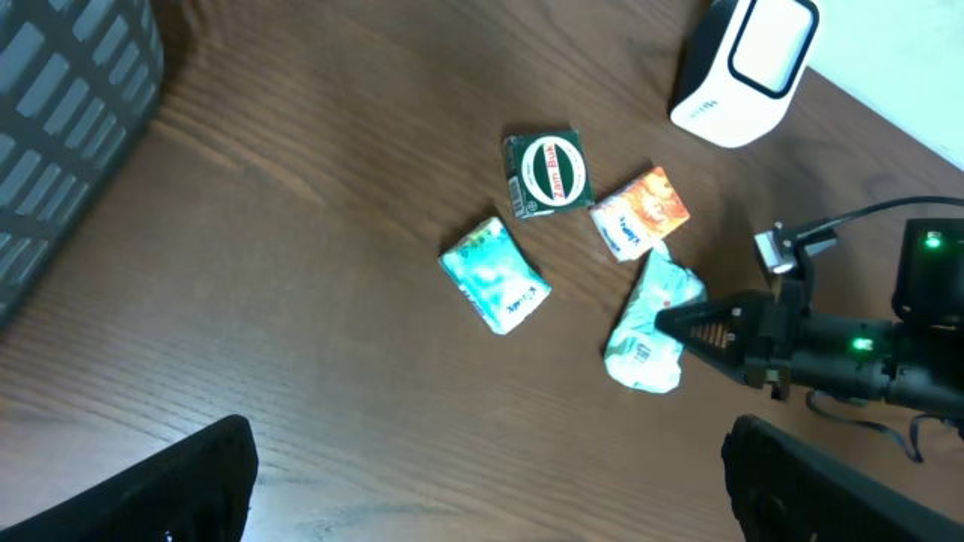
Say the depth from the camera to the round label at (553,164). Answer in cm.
39.3 centimeters

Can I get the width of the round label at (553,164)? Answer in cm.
5.5 centimeters

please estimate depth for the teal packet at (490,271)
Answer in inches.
14.2 inches

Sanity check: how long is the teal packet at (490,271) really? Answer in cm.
7.6 centimeters

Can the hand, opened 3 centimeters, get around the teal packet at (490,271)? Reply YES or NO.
NO

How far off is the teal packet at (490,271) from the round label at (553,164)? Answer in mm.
105 millimeters

